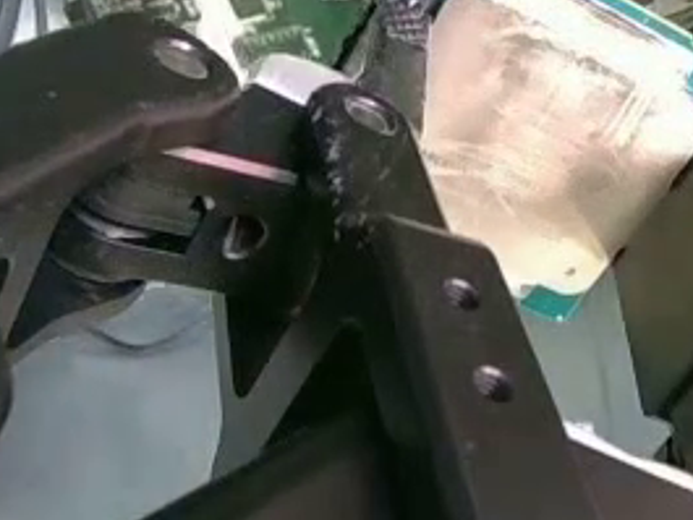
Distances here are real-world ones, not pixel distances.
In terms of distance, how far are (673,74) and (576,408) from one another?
14.4 centimetres

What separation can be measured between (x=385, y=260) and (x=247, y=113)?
0.034 metres

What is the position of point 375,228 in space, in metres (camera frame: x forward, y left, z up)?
(0.093, -0.003, 0.003)

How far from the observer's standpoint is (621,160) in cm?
14.4

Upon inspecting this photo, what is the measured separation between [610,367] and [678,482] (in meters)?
0.186

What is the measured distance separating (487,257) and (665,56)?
59 millimetres

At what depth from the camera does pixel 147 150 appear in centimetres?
9.8

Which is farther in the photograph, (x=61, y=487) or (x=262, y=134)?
(x=61, y=487)

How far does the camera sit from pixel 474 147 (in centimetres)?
14.6

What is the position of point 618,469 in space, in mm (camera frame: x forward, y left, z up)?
(87, -23, -18)

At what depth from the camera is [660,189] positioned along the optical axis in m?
0.147

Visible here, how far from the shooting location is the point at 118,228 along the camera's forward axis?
104 millimetres

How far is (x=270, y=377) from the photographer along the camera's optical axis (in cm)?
10.2

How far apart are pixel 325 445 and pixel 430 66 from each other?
0.075 meters

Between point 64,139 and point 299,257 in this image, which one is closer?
point 64,139

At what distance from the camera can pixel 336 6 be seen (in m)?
0.305

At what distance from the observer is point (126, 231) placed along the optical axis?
104 mm

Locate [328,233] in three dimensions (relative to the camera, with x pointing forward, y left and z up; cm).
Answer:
(10.0, 0.2, 0.3)

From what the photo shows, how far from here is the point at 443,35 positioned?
0.448 feet

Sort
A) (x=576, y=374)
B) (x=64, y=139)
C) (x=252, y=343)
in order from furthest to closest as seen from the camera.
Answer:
(x=576, y=374) > (x=252, y=343) > (x=64, y=139)

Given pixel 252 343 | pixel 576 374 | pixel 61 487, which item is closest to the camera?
pixel 252 343
